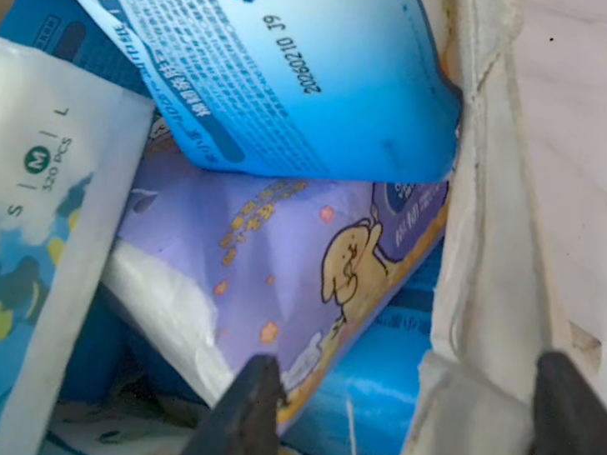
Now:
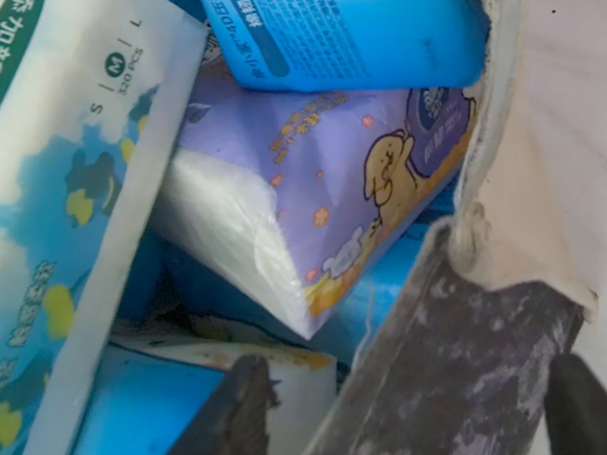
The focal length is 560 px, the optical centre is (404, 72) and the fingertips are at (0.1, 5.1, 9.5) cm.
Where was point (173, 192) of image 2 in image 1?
[113, 287]
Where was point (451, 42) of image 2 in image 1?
[416, 144]
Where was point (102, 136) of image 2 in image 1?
[24, 239]
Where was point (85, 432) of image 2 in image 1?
out of view
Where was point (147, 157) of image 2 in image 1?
[80, 253]
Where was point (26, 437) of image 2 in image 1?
out of view
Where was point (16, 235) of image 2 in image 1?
out of view
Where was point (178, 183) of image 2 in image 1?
[119, 280]
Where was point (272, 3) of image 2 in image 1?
[214, 103]
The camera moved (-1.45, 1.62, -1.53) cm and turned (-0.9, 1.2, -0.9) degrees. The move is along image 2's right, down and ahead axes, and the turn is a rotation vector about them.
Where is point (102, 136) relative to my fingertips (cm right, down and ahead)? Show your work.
In image 1: (24, 239)
Lens distortion: small
With the camera's turn undone = (24, 239) rotated by (0.9, -1.2, 0.9) degrees = (6, 226)
Parallax in x = 6 - 102 = -96 px
Pixels from centre = 6 - 404 = -398 px
Depth = (focal length * move right - pixels from centre * move ahead) / parallax = (560 * (-1.45) - (-398) * (-1.53)) / (-96) = (-812 - 608.94) / (-96) = -1420.94 / (-96) = 14.8 cm
Right of the camera = (x - centre x) * depth / focal length = (102 - 404) * 14.8 / 560 = -8.0 cm
Down from the camera = (y - centre y) * depth / focal length = (136 - 72) * 14.8 / 560 = 1.7 cm
From the fingertips = (right, down, depth) - fingertips = (-8.0, 1.7, 14.8) - (0.1, 5.1, 9.5) = (-8.1, -3.4, 5.3) cm
Between the fingers? no
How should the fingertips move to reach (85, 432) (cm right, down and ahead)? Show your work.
In image 1: out of view, so can't triangulate
Depth by eye ~ 15.8 cm
Right of the camera ~ -9.0 cm
Down from the camera ~ 9.5 cm
From the fingertips = (right, down, depth) - fingertips = (-9.0, 9.5, 15.8) - (0.1, 5.1, 9.5) = (-9.1, 4.4, 6.3) cm
Between the fingers? no
